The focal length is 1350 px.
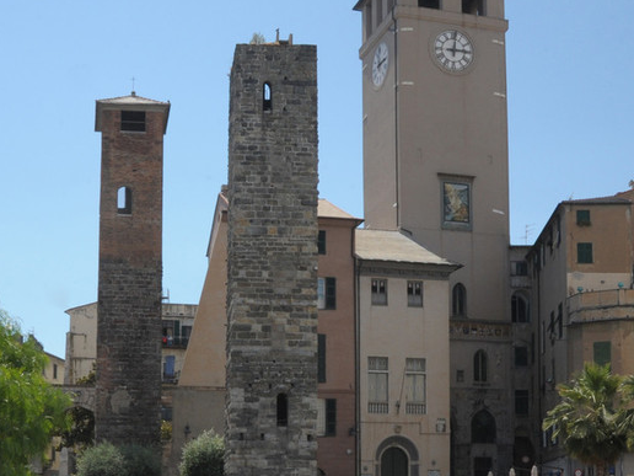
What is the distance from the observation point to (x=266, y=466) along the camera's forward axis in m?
39.4

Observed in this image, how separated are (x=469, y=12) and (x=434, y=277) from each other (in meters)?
18.0

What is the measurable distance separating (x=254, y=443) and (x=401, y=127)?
28.6 metres

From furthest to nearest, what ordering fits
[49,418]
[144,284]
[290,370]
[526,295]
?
[526,295], [144,284], [290,370], [49,418]

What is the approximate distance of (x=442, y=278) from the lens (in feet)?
189

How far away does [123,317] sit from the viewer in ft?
171

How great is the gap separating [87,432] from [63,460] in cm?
1139

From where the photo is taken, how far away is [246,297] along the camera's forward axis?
40155mm

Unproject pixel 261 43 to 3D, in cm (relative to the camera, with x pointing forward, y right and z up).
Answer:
(4193, -174, 604)

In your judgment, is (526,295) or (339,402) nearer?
(339,402)

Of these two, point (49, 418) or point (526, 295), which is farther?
point (526, 295)

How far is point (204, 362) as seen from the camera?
186ft

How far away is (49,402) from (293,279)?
13593 mm

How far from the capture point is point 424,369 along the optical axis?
56.0 meters

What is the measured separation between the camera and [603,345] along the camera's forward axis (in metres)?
53.7

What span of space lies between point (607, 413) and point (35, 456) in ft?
73.0

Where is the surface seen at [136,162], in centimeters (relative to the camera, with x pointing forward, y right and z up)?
(5389, -717, 299)

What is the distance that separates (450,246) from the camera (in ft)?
212

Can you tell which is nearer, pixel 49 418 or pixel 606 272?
pixel 49 418

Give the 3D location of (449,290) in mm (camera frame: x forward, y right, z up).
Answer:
(61395, 6017, -2407)

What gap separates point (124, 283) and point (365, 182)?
67.3 feet

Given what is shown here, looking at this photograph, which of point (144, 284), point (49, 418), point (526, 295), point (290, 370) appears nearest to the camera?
point (49, 418)

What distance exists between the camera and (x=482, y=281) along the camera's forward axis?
212ft
